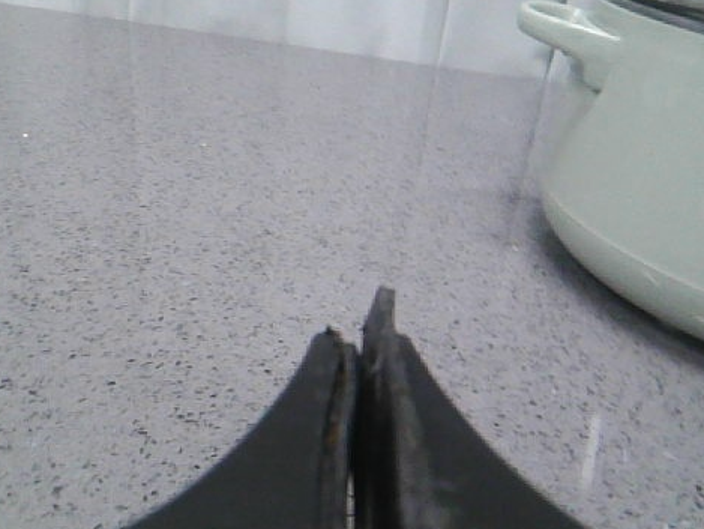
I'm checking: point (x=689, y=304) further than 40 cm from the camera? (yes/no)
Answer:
No
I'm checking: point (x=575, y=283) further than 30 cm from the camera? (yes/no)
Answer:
Yes
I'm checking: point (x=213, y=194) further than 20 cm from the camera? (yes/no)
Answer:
Yes
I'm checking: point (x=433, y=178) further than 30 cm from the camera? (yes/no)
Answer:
Yes
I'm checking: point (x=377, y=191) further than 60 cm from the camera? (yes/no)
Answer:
No
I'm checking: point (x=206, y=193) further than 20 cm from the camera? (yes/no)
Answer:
Yes
